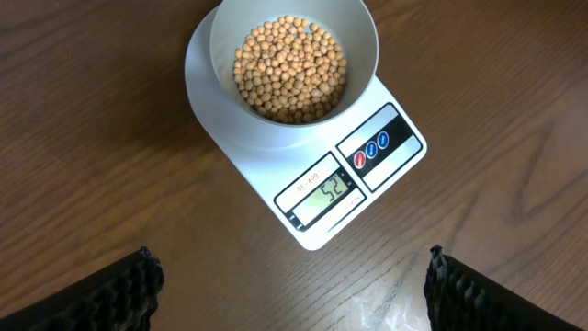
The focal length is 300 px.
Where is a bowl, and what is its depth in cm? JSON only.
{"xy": [342, 17], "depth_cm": 23.5}
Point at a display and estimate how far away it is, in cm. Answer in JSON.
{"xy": [333, 188], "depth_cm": 26.7}
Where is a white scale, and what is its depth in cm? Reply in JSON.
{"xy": [319, 169], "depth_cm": 26.5}
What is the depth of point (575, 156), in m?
0.307
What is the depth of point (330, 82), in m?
0.242
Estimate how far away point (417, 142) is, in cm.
27.8
